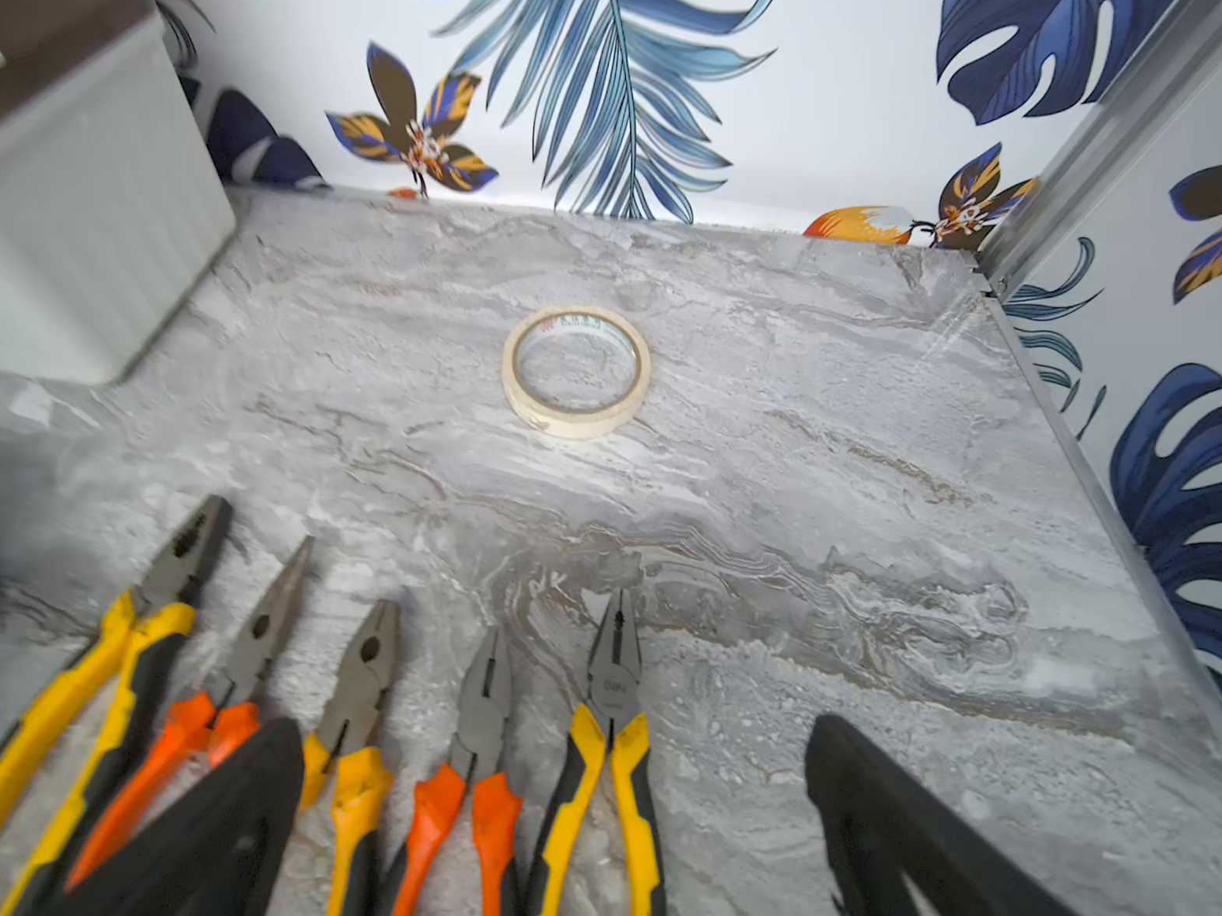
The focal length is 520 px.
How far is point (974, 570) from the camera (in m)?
0.29
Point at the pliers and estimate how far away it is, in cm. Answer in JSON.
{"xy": [608, 728], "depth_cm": 23.4}
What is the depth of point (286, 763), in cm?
9.1
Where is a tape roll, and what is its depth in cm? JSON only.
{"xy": [577, 425], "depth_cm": 31.1}
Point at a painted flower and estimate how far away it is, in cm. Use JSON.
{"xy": [411, 137], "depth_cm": 43.8}
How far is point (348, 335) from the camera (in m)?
0.36
